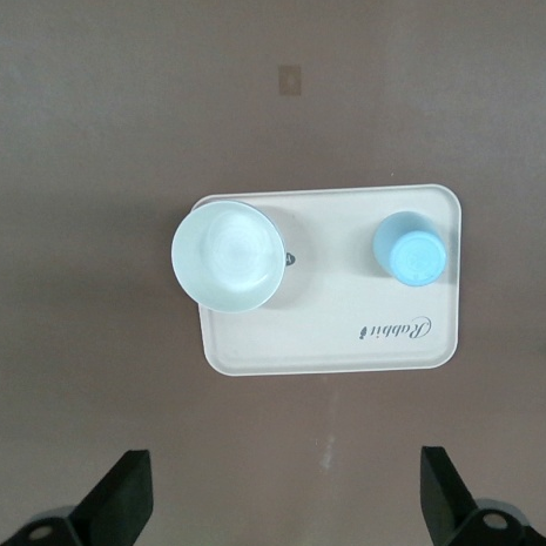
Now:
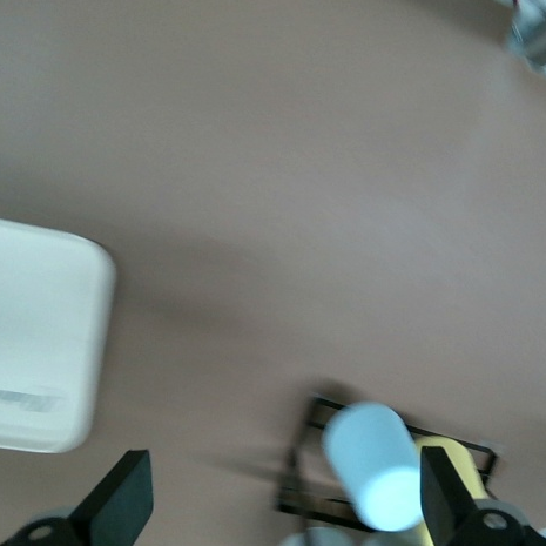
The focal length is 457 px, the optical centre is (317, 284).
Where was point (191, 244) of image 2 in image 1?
[523, 167]
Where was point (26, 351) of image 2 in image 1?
[401, 290]
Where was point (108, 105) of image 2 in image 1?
[436, 62]
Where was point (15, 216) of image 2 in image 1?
[376, 181]
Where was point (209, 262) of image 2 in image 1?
[541, 179]
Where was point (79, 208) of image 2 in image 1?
[425, 160]
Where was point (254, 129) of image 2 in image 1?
out of view
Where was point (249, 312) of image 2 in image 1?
out of view
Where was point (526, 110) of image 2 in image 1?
out of view
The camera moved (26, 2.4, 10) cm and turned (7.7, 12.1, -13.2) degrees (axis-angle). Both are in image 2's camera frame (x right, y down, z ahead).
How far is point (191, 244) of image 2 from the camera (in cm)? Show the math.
Same point in image 1: (523, 167)
Lens distortion: small
Without the rotation = (523, 167) rotated by (-7.7, -12.1, 13.2) degrees = (426, 271)
Disparity in x = 426 − 191 = 235 px
Pixels from centre = 426 − 317 = 109 px
Depth = (focal length × move right − pixels from centre × move ahead) ÷ disparity = (457 × 26 − 109 × 10) ÷ 235 = (11882 − 1090) ÷ 235 = 10792 ÷ 235 = 45.9 cm
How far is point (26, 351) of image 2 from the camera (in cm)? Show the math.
Same point in image 1: (401, 290)
Lens distortion: small
Without the rotation = (401, 290) rotated by (-7.7, -12.1, 13.2) degrees = (294, 359)
Disparity in x = 294 − 26 = 268 px
Pixels from centre = 294 − 317 = -23 px
Depth = (focal length × move right − pixels from centre × move ahead) ÷ disparity = (457 × 26 − (-23) × 10) ÷ 268 = (11882 − (-230)) ÷ 268 = 12112 ÷ 268 = 45.2 cm
